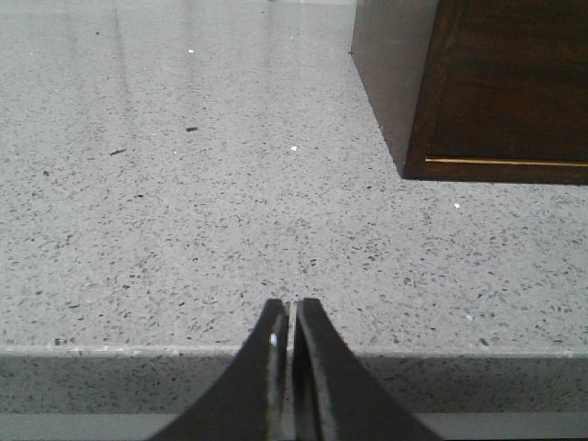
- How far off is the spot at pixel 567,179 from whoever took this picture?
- 26.4 cm
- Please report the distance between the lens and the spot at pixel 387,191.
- 25.5 cm
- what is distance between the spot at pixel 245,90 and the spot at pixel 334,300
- 24.3 cm
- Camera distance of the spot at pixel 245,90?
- 38.0 cm
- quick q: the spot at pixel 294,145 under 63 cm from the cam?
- Yep
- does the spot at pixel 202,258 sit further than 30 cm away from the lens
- Nope
